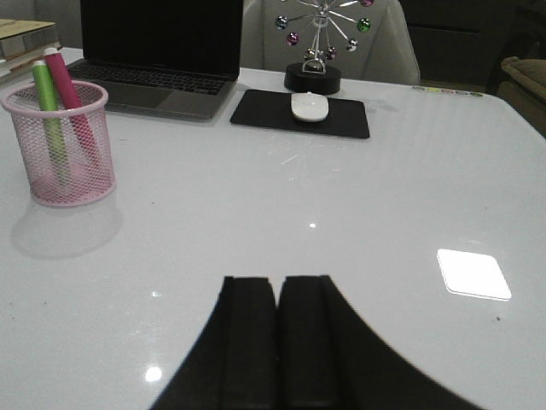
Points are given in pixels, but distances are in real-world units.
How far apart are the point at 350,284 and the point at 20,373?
0.242 meters

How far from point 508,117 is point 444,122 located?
0.133m

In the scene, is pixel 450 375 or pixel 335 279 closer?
pixel 450 375

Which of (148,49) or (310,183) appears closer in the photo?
(310,183)

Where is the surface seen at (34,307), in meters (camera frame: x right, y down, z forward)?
(-0.172, 0.081, 0.308)

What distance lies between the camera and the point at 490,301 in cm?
34.8

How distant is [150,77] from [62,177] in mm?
391

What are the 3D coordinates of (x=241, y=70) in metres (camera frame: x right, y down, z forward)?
(-0.058, -0.252, 0.851)

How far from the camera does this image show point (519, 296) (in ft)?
1.164

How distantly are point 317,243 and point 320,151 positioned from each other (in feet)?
0.651

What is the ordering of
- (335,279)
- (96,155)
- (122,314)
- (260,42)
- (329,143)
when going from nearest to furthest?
(122,314)
(335,279)
(96,155)
(329,143)
(260,42)

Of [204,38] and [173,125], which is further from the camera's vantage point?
[204,38]

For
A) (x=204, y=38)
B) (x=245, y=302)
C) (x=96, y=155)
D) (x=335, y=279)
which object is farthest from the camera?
(x=204, y=38)

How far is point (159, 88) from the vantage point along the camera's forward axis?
2.272 feet

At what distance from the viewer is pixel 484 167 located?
555 mm

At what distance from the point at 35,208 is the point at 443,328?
378mm

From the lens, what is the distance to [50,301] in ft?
1.030

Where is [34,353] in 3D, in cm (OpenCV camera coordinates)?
(-15.4, 10.3, 27.7)

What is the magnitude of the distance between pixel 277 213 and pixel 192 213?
0.086 metres

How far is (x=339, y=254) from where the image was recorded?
0.383 meters

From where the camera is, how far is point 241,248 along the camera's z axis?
379 millimetres

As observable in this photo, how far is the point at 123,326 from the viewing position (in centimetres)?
30.0

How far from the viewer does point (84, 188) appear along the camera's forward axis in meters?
0.413
